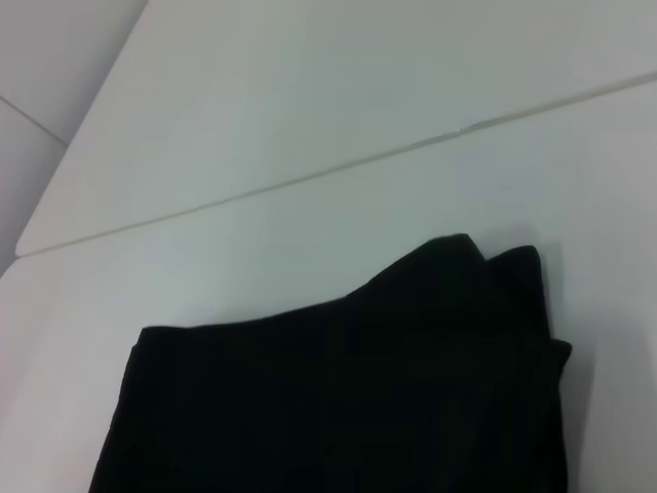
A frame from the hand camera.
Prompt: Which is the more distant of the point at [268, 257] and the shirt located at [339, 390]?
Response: That's the point at [268, 257].

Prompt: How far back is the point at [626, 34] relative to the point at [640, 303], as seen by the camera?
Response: Depth difference is 7.8 centimeters.

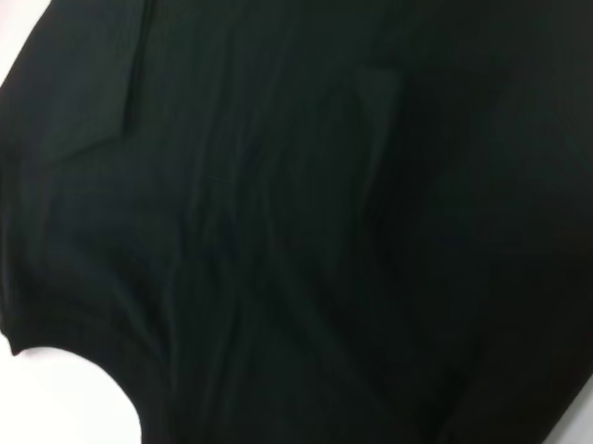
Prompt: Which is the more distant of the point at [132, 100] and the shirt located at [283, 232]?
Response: That's the point at [132, 100].

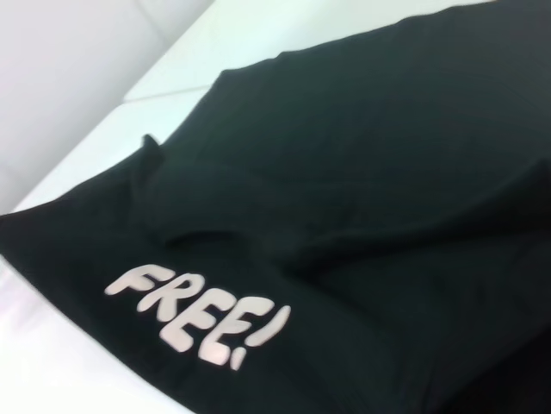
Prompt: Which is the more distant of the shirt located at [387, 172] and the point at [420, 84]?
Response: That's the point at [420, 84].

